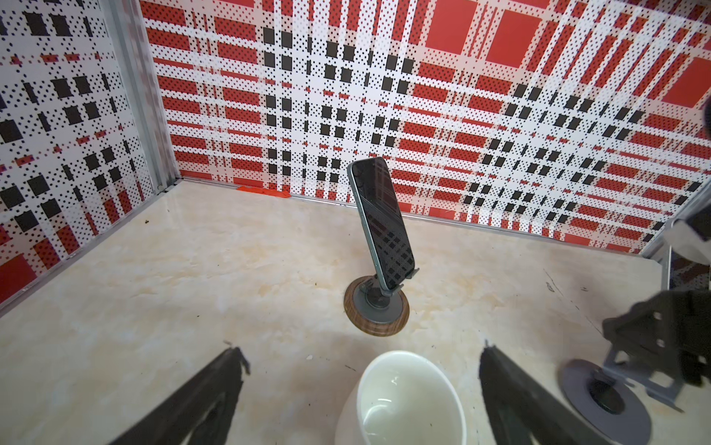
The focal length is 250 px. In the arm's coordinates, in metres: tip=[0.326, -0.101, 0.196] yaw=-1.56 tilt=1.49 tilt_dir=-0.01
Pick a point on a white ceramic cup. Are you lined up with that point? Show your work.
White ceramic cup: pixel (403, 406)
Where the gripper would land, going straight down: below the image
Gap right in the image ≈ 0.072 m
Gap up in the image ≈ 0.058 m
Image right, in the arm's axes = (cos(yaw), sin(yaw)) = (cos(-1.56), sin(-1.56)) = (0.011, -1.000)
Image up, in the arm's axes = (-sin(yaw), cos(yaw)) = (1.000, 0.011)
Move = gap right × image right + gap up × image up = 0.072 × (0.011, -1.000) + 0.058 × (1.000, 0.011) = (0.059, -0.071) m
New position = tip + move = (0.326, -0.101) + (0.059, -0.071) = (0.385, -0.172) m
Length of the move = √(0.059² + (-0.071)²) = 0.092 m
Lined up (within 0.02 m)? 0.092 ≥ 0.02, so no
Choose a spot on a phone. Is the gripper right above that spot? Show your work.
Phone: pixel (369, 173)
Where the gripper would land, going straight down: below the image
Gap right in the image ≈ 0.016 m
Gap up in the image ≈ 0.222 m
Image right, in the arm's axes = (cos(yaw), sin(yaw)) = (cos(-1.56), sin(-1.56)) = (0.011, -1.000)
Image up, in the arm's axes = (-sin(yaw), cos(yaw)) = (1.000, 0.011)
Move = gap right × image right + gap up × image up = 0.016 × (0.011, -1.000) + 0.222 × (1.000, 0.011) = (0.222, -0.014) m
New position = tip + move = (0.326, -0.101) + (0.222, -0.014) = (0.548, -0.115) m
Length of the move = √(0.222² + (-0.014)²) = 0.222 m
Lined up (within 0.02 m)? 0.222 ≥ 0.02, so no
